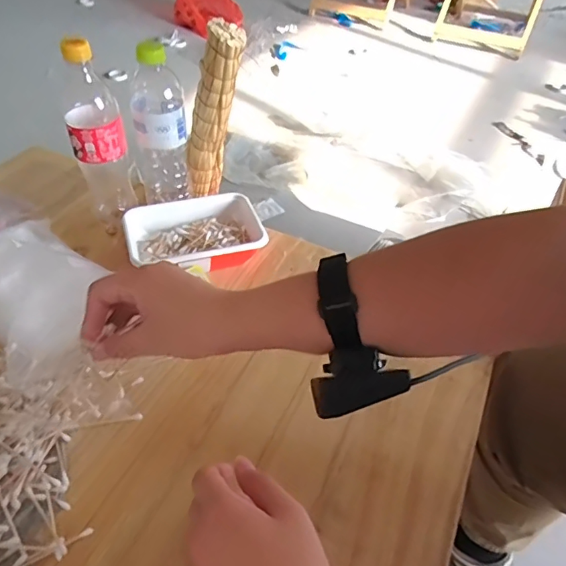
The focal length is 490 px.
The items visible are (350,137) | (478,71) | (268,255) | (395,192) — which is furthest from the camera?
(478,71)

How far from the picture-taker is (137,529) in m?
0.407

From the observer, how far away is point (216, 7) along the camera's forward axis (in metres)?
2.378

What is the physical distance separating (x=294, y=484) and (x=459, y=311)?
0.219 meters

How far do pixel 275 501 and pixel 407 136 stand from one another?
1.759 meters

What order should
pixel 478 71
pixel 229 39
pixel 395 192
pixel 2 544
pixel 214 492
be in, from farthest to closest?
pixel 478 71, pixel 395 192, pixel 229 39, pixel 2 544, pixel 214 492

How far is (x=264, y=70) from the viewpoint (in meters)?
2.093

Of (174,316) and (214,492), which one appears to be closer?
(214,492)

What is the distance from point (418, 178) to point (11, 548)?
5.200 feet

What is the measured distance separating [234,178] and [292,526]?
1.395 metres

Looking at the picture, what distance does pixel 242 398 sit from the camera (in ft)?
1.653

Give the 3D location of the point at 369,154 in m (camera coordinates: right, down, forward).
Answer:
(0.311, -0.464, 1.758)

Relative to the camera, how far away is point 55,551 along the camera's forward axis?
38.5 centimetres

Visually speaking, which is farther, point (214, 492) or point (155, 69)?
point (155, 69)

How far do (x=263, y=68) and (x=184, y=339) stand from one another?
1.975m

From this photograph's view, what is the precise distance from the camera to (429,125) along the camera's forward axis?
78.80 inches

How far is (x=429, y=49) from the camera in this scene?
94.41 inches

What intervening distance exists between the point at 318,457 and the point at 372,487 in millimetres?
55

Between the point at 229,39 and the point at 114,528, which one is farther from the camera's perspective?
the point at 229,39

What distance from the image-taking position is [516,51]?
7.994 ft

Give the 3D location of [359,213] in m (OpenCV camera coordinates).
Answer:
(0.250, -0.226, 1.584)

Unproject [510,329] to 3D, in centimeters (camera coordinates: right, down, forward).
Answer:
(15.5, 3.2, 33.2)

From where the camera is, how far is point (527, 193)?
1.694 meters
